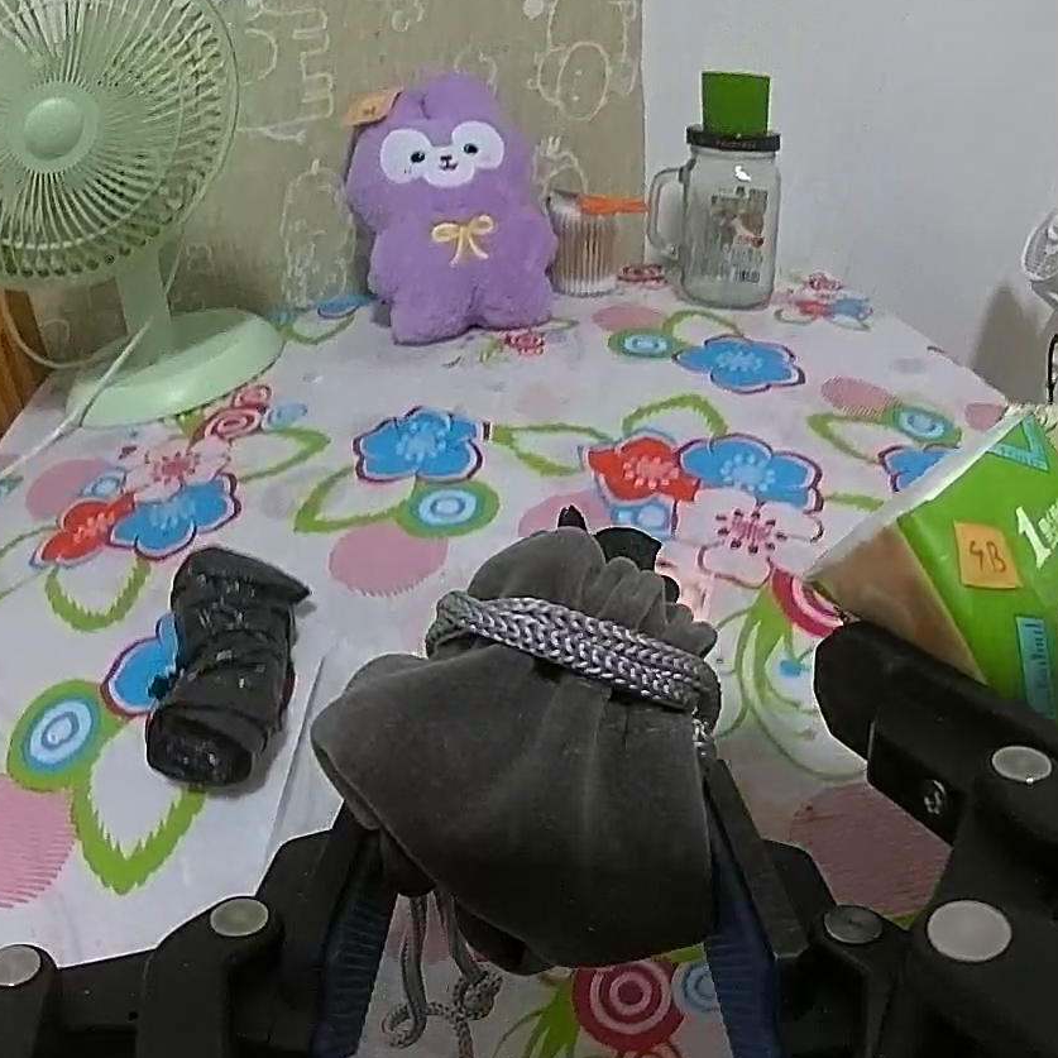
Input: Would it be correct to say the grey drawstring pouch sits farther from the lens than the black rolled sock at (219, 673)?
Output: No
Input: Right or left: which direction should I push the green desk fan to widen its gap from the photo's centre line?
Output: Left
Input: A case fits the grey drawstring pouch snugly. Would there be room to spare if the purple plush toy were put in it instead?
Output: No
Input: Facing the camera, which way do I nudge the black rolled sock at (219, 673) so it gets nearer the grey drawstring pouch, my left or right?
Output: Left
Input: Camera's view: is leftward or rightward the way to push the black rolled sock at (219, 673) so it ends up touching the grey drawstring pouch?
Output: Rightward
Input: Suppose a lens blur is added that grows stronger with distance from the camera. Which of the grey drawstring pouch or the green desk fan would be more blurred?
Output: The green desk fan
